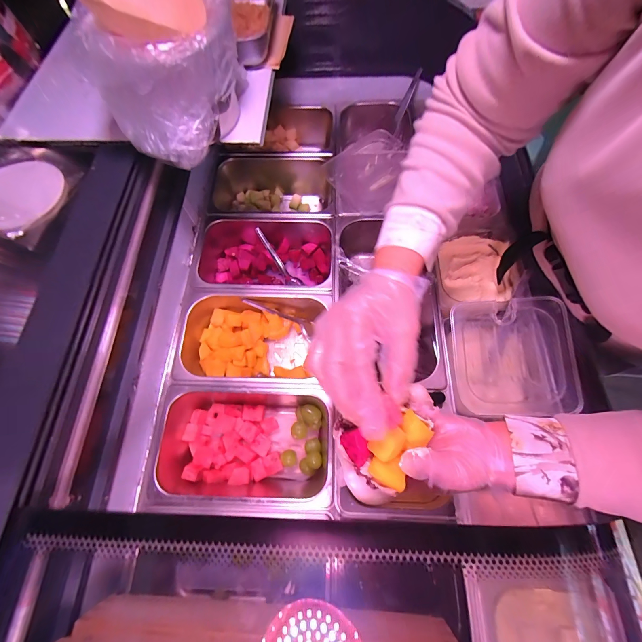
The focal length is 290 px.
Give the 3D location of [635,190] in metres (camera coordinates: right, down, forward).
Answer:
(0.218, -0.091, 0.198)

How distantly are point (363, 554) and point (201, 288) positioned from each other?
1.444ft

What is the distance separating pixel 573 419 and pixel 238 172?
2.337 ft

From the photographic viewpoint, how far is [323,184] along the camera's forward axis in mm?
713

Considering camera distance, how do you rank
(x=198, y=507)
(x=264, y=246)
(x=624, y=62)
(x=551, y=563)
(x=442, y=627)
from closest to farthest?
(x=624, y=62)
(x=551, y=563)
(x=442, y=627)
(x=198, y=507)
(x=264, y=246)

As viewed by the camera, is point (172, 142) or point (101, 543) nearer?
point (101, 543)

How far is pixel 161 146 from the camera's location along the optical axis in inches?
13.33

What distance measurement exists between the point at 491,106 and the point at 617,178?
12.5cm

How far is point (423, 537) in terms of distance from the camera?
247 millimetres

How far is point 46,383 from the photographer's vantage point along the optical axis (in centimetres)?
43.7

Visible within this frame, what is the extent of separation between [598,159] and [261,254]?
496 mm

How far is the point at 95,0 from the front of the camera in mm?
252

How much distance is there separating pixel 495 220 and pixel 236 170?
1.799 feet

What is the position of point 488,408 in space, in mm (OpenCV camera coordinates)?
(259, 136, 442)

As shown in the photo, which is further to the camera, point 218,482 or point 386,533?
point 218,482

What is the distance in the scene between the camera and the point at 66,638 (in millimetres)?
286

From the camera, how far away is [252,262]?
586 millimetres

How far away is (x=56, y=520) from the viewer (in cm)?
26.0

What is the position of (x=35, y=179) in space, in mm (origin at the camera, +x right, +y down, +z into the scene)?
(-380, -188, 380)

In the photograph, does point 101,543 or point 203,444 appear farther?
point 203,444

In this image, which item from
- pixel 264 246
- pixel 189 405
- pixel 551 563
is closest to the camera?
pixel 551 563

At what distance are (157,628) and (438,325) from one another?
1.695 feet

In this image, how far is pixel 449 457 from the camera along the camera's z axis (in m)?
0.274
